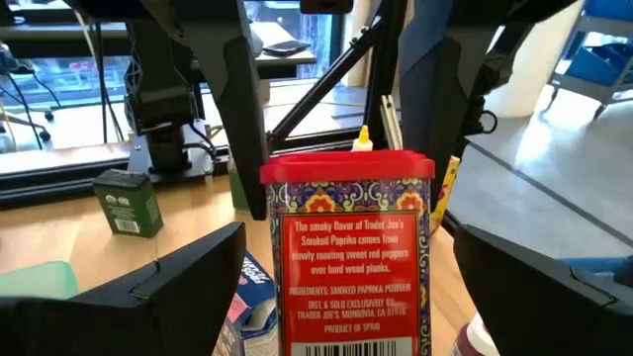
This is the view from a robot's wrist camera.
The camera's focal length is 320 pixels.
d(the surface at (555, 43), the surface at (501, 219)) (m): 1.92
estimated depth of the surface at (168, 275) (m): 0.07
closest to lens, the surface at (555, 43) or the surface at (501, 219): surface at (501, 219)
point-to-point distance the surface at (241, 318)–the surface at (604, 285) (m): 0.18
